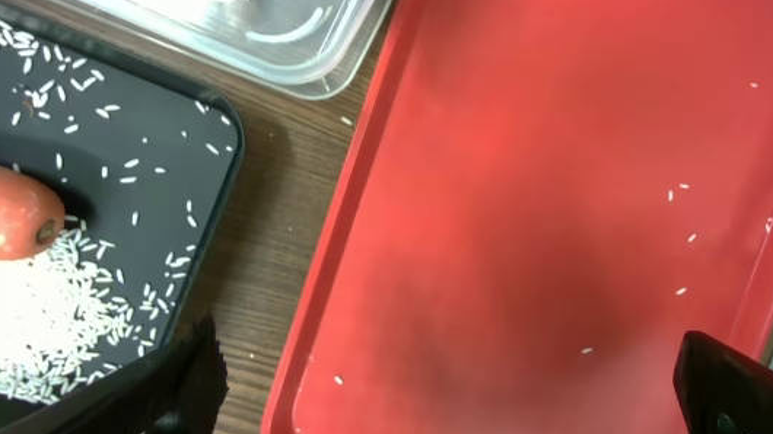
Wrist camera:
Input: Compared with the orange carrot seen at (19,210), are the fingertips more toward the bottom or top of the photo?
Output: The fingertips are nearer the bottom of the photo than the orange carrot seen at (19,210).
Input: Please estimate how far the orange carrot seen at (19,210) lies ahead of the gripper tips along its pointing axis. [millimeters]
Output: Roughly 101 mm.
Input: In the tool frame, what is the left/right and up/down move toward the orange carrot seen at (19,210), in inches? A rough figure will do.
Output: Move 7 in to the left and 1 in down.
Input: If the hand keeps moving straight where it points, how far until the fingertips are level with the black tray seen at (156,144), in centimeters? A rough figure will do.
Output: Estimated 14 cm.
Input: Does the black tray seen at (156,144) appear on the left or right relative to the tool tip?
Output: Confirmed: left.
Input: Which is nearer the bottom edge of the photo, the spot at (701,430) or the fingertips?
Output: The spot at (701,430) is nearer the bottom of the photo than the fingertips.
